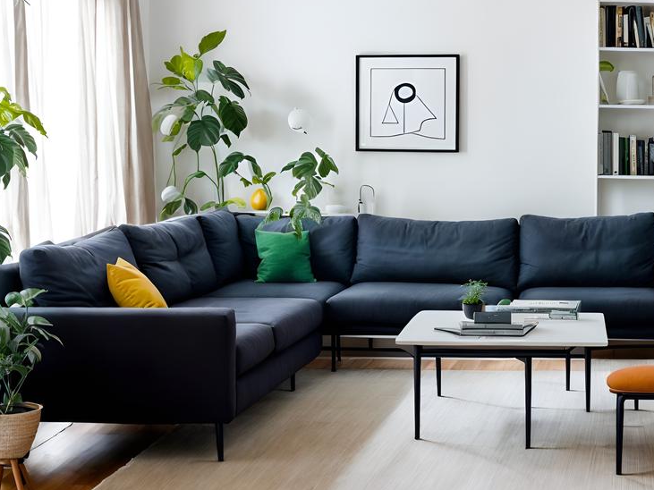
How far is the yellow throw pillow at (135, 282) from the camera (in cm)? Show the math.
Opposite edges: (117, 258), (154, 308)
Physical size ≈ 28.2 cm
Size in pixels = √((154 − 117)² + (308 − 258)²) = 62 px
Focal length ≈ 1050 px
Distance from the camera = focal length × physical size / size in pixels = 1050 × 28.2 / 62 = 477.6 cm
